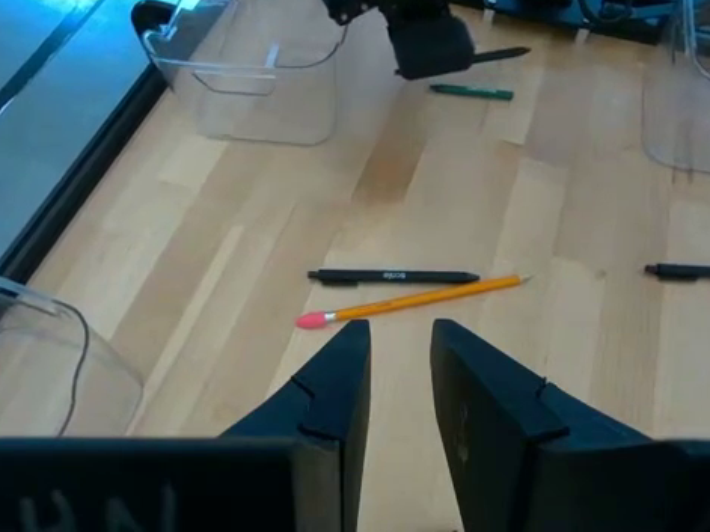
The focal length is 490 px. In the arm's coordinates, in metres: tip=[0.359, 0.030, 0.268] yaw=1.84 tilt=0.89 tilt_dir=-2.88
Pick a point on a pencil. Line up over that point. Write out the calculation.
Pencil: at (415, 300)
Going straight down, the gripper lands at: (368, 490)
Gap right in the image ≈ 0.041 m
Gap up in the image ≈ 0.144 m
Image right, in the arm's axes = (cos(yaw), sin(yaw)) = (cos(1.84), sin(1.84)) = (-0.266, 0.964)
Image up, in the arm's axes = (-sin(yaw), cos(yaw)) = (-0.964, -0.266)
Move = gap right * image right + gap up * image up = 0.041 * (-0.266, 0.964) + 0.144 * (-0.964, -0.266) = (-0.150, 0.001) m
Target = tip + move = (0.359, 0.030) + (-0.150, 0.001) = (0.209, 0.031) m
Distance to move = sqrt((-0.150)^2 + 0.001^2) = 0.150 m
Lined up before moving (within 0.02 m)? 0.150 >= 0.02, so no
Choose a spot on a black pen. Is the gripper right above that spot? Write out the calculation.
Black pen: at (395, 276)
Going straight down, the gripper lands at: (368, 490)
Gap right in the image ≈ 0.025 m
Gap up in the image ≈ 0.165 m
Image right, in the arm's axes = (cos(yaw), sin(yaw)) = (cos(1.84), sin(1.84)) = (-0.266, 0.964)
Image up, in the arm's axes = (-sin(yaw), cos(yaw)) = (-0.964, -0.266)
Move = gap right * image right + gap up * image up = 0.025 * (-0.266, 0.964) + 0.165 * (-0.964, -0.266) = (-0.166, -0.020) m
Target = tip + move = (0.359, 0.030) + (-0.166, -0.020) = (0.193, 0.010) m
Distance to move = sqrt((-0.166)^2 + (-0.020)^2) = 0.167 m
Lined up (within 0.02 m)? 0.167 >= 0.02, so no
